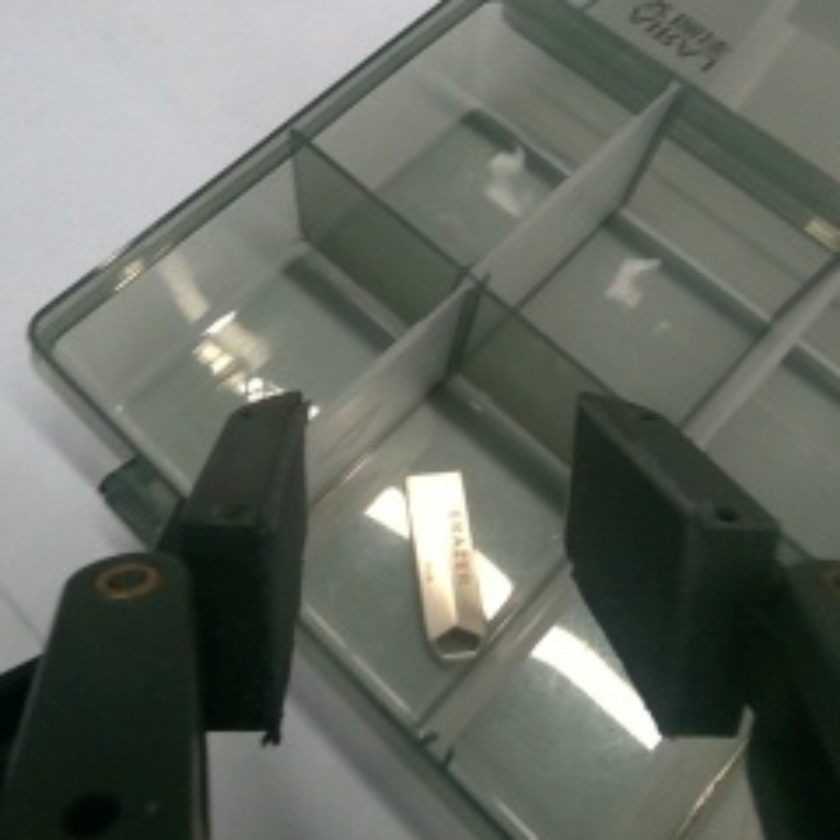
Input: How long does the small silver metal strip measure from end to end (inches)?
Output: 1.5 inches
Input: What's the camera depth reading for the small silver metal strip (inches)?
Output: 6.1 inches
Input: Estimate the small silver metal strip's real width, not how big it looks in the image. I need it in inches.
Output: 0.5 inches
